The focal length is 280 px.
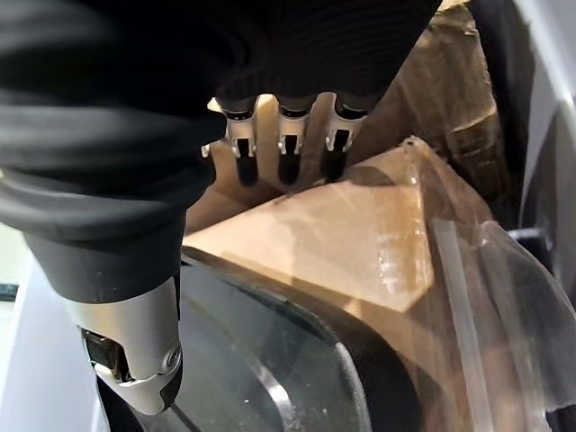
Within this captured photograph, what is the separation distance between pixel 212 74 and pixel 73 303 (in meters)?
0.058

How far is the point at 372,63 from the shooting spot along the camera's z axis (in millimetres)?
76

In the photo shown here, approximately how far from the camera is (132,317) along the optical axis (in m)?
0.067

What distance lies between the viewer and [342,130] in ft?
0.435

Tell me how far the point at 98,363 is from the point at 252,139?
4.50 inches

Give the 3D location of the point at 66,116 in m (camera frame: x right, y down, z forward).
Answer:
(-0.032, -0.017, 0.044)

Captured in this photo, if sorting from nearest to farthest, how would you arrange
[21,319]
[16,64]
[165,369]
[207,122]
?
[16,64] → [207,122] → [165,369] → [21,319]

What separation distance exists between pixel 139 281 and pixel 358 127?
11.4cm

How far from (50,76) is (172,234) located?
3.4 cm

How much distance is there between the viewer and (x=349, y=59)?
0.244ft

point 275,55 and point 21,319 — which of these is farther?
point 21,319

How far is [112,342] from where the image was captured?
0.230ft

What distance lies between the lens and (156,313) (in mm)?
71

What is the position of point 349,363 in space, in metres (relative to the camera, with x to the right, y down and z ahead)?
(0.022, 0.040, 0.085)

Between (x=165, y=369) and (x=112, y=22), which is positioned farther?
(x=165, y=369)

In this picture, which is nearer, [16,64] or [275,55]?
[16,64]

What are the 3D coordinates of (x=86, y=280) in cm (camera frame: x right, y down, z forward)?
(-3.9, 1.0, 5.9)

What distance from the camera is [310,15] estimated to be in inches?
2.37

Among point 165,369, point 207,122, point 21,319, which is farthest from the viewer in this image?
point 21,319

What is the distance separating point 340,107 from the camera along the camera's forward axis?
0.115m

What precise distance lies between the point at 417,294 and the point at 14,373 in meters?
0.317

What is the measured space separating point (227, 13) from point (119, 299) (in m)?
0.062

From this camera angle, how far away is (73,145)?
1.76 inches
